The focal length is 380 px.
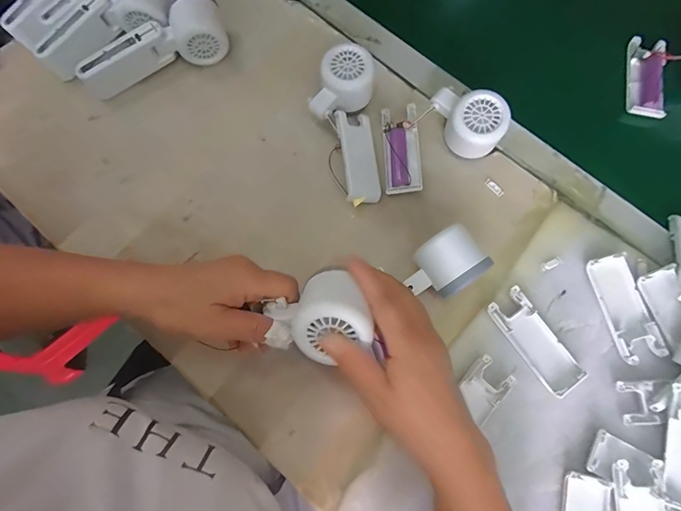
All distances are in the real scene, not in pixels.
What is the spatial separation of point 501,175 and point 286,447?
362 millimetres

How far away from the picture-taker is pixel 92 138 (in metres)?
0.43

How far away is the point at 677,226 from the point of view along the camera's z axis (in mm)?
399

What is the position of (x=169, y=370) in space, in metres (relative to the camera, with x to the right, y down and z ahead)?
(-0.215, 0.144, 0.474)

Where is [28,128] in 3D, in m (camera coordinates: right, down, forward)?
(-0.360, -0.146, 0.436)

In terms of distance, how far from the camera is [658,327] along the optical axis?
372 millimetres

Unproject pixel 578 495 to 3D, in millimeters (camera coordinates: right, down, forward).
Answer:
(213, 214, 338)

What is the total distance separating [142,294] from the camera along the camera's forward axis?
0.26 meters

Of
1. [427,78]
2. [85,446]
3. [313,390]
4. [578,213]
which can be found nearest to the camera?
[85,446]

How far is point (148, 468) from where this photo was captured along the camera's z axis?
0.23 meters

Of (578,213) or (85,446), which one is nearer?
(85,446)

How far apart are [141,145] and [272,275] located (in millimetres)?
267

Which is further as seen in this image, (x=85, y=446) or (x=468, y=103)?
(x=468, y=103)

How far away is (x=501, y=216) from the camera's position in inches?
16.27

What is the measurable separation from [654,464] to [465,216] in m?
0.28

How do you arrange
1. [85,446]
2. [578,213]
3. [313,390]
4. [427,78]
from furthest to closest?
[427,78] > [578,213] > [313,390] > [85,446]

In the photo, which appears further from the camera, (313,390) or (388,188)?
(388,188)

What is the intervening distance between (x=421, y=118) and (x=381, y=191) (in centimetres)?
9.4

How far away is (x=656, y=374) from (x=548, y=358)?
0.328ft

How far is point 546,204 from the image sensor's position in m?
0.41

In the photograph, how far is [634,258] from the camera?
1.267 feet

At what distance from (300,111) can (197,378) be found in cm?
29.9

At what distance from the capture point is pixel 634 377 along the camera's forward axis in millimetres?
360
